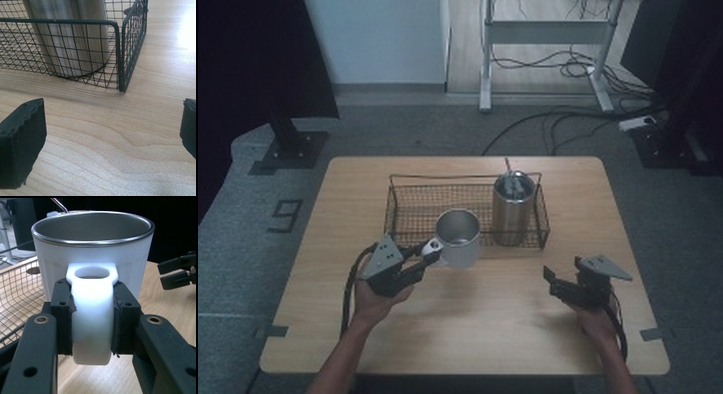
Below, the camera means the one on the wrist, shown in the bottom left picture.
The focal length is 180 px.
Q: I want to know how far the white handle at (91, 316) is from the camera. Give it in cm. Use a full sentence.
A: The z-distance from the camera to the white handle at (91, 316) is 8.5 cm.
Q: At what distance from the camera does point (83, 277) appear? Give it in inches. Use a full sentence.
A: The camera sees point (83, 277) at a depth of 4.2 in.
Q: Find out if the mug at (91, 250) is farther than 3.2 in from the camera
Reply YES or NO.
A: YES.
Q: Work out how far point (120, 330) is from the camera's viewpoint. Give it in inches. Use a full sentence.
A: Point (120, 330) is at a depth of 3.3 in.
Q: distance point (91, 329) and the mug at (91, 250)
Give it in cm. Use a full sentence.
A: Between point (91, 329) and the mug at (91, 250), the distance is 4.5 cm.
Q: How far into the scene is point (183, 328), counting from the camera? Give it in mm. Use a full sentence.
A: The camera is separated from point (183, 328) by 319 mm.
